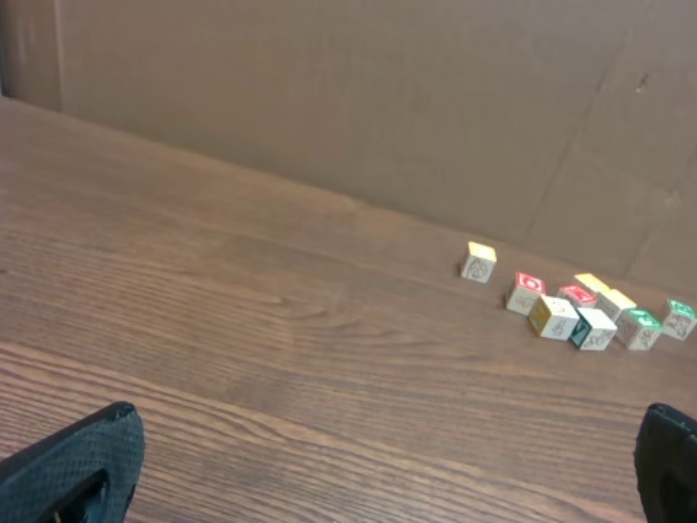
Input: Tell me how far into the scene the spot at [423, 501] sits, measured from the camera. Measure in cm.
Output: Approximately 27.0 cm.
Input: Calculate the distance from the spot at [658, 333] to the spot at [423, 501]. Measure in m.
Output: I'd say 0.332 m.
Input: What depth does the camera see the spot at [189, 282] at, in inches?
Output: 15.6 in.
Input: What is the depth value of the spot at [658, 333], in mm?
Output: 452 mm.
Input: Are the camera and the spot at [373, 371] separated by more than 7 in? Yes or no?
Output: Yes.
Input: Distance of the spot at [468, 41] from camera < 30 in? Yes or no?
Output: Yes.
